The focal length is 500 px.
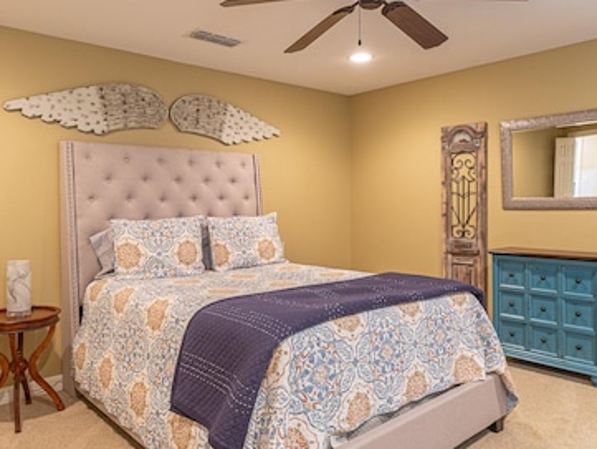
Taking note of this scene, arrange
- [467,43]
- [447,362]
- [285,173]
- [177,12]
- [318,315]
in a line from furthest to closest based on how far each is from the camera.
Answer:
1. [285,173]
2. [467,43]
3. [177,12]
4. [447,362]
5. [318,315]

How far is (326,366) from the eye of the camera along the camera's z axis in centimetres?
196

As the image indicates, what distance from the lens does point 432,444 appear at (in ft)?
7.60

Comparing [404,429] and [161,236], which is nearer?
[404,429]

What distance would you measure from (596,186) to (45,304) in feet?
13.0

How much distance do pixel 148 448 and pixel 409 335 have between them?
133cm

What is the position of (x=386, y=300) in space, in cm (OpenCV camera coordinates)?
(40, 35, 231)

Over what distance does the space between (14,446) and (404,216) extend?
3.60 metres

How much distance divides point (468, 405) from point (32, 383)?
2.74 m

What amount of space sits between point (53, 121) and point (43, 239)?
0.80 meters

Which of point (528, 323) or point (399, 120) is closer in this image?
point (528, 323)

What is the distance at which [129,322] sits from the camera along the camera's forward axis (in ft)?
8.62

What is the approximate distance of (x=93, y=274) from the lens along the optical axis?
3390 millimetres

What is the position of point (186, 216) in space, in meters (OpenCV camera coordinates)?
(-0.88, -0.07, 3.89)

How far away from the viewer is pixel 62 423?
2913 mm

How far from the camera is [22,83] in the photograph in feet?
10.7

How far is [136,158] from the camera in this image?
3659mm

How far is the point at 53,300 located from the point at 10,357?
1.38 feet

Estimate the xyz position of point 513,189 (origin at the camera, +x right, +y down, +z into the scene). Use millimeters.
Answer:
(1765, -289, 4093)

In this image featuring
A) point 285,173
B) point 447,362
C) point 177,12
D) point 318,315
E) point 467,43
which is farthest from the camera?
point 285,173

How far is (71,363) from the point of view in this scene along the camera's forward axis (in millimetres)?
3280

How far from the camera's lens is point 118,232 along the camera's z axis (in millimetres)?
3244

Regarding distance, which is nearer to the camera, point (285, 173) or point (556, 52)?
point (556, 52)
